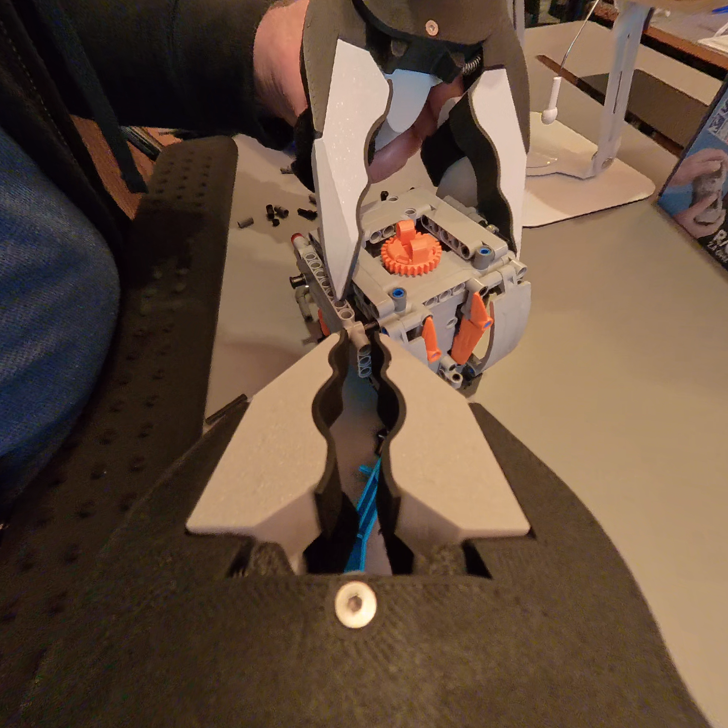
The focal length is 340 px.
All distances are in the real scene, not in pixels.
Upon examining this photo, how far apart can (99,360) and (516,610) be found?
275mm

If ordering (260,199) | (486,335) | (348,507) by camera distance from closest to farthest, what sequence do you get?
(348,507) → (486,335) → (260,199)

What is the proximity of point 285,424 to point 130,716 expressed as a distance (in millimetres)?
54

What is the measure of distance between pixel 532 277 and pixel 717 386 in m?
0.142

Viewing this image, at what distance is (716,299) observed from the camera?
269 mm

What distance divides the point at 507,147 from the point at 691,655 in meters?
0.247

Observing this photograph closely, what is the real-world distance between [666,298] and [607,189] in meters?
0.152

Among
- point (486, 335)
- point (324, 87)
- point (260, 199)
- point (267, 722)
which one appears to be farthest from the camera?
point (260, 199)

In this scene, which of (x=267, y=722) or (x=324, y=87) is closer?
(x=267, y=722)

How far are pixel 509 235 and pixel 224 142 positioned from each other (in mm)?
442

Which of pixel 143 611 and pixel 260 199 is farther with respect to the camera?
pixel 260 199

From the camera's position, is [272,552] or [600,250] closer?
[272,552]

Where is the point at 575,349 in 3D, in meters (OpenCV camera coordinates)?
(0.154, -0.011, 0.252)

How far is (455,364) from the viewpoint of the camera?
0.185 metres

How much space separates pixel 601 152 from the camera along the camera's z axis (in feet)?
1.114

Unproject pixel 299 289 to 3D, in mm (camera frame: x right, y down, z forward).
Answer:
(-56, -65, 299)

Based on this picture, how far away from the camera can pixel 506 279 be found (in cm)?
16.5

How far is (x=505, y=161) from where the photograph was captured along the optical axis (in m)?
0.170

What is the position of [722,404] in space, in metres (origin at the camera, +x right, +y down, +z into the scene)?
(0.226, 0.025, 0.219)

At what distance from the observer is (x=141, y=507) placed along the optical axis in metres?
0.066

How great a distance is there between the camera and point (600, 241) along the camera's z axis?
12.50 inches

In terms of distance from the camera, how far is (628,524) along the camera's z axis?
184 mm

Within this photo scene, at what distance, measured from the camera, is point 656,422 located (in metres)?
0.216
